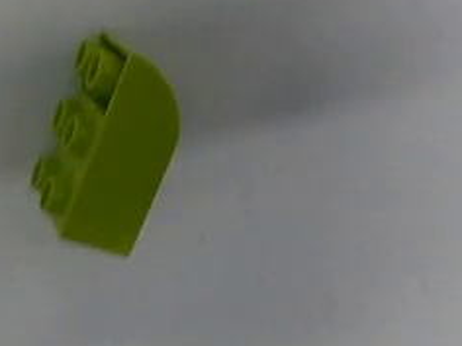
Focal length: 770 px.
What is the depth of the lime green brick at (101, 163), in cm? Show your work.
Physical span ≈ 4.6 cm
Opposite edges: (73, 239), (142, 58)
Span in pixels = √((142 − 73)² + (239 − 58)²) = 194 px
Depth = focal length × physical span / span in pixels = 770 × 4.6 / 194 = 18.3 cm
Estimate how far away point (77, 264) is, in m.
0.221
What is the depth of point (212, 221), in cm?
22.8
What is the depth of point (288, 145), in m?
0.224
